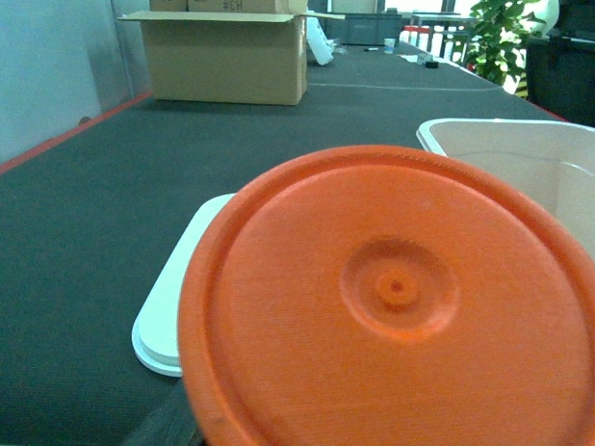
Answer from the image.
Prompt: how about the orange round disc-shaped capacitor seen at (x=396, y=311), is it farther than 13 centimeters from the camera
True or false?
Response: false

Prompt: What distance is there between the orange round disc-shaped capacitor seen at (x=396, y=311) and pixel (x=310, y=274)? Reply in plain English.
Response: ~1.7 centimeters

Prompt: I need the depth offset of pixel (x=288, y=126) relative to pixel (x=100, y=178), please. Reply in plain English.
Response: By about 30.4 centimeters.

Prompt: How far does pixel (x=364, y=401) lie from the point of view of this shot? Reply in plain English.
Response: The depth is 6.3 centimeters.

